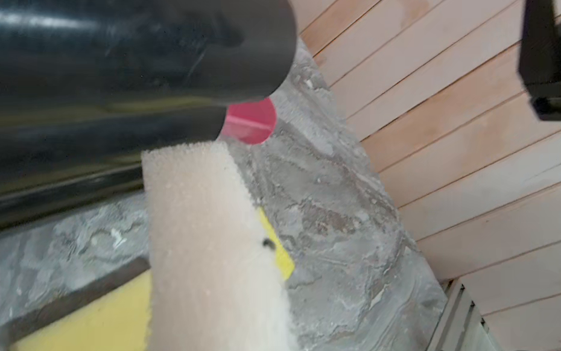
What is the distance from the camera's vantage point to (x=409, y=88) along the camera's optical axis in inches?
29.26

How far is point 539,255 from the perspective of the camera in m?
0.704

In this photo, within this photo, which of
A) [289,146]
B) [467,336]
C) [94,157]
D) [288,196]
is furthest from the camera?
[467,336]

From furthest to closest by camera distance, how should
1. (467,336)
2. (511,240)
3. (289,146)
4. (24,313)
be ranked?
(511,240) → (467,336) → (289,146) → (24,313)

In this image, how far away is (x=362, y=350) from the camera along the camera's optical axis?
45.3cm

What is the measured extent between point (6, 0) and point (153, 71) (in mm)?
56

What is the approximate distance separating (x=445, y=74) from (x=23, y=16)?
0.711 metres

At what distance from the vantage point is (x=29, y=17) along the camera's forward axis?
0.099 m

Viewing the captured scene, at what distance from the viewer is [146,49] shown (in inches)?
5.38

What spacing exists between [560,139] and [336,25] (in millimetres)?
388

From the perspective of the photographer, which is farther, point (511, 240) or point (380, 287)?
point (511, 240)

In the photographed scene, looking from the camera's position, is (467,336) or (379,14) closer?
(467,336)

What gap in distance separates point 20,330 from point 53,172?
0.108m

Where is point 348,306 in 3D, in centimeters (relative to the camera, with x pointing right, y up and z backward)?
(7.1, -13.4, -47.0)

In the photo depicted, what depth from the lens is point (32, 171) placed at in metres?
0.157

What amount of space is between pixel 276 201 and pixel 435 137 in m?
0.400

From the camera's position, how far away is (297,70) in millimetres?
650

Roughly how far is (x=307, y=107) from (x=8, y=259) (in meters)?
0.464

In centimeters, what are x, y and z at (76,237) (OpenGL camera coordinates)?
(-14.0, -4.0, -26.3)

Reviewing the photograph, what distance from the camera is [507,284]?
2.413 feet

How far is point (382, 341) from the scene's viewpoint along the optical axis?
0.490 m

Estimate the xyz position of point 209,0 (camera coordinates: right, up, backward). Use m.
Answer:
(-0.029, 0.066, -0.159)

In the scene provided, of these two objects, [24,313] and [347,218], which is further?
[347,218]
